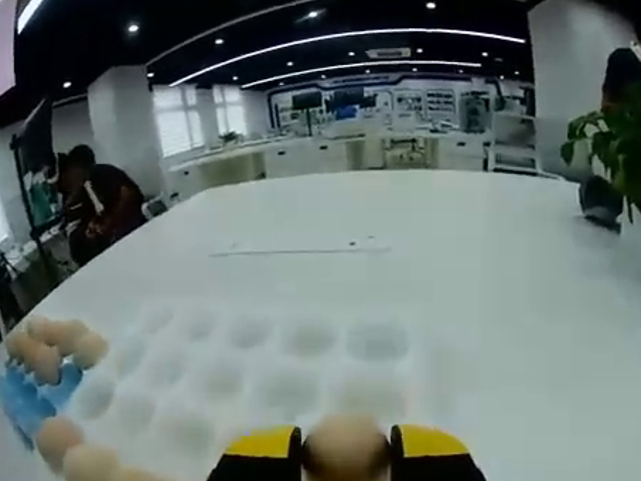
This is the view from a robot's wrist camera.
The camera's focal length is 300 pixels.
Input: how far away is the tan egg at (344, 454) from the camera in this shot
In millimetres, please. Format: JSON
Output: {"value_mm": 80}
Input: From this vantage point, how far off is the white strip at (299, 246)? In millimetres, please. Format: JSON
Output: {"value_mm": 453}
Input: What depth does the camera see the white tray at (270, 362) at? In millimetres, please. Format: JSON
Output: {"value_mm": 207}
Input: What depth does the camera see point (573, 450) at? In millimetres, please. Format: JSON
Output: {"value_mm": 100}
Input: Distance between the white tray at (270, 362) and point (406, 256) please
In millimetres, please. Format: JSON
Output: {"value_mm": 236}
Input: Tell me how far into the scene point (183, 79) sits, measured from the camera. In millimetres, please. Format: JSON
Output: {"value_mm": 4997}
